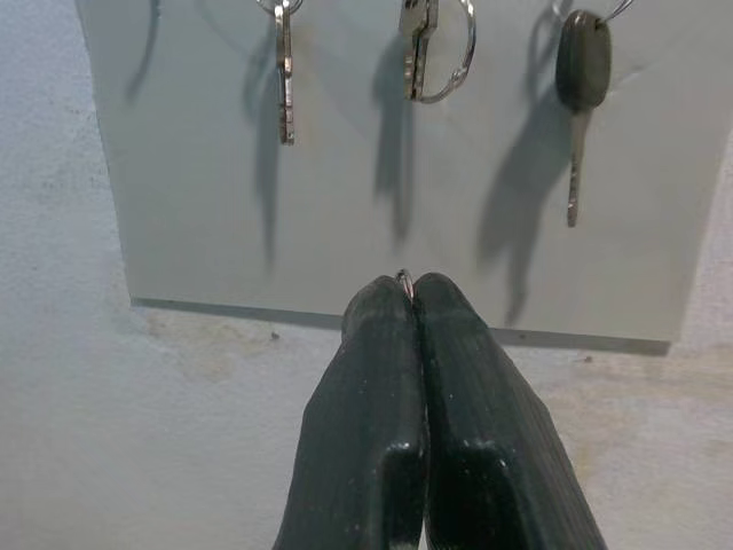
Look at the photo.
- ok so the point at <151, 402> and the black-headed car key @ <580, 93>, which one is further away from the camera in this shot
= point at <151, 402>
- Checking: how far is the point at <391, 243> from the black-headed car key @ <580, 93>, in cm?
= 9.5
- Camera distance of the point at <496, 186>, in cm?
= 19.1
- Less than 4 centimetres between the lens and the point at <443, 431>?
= no
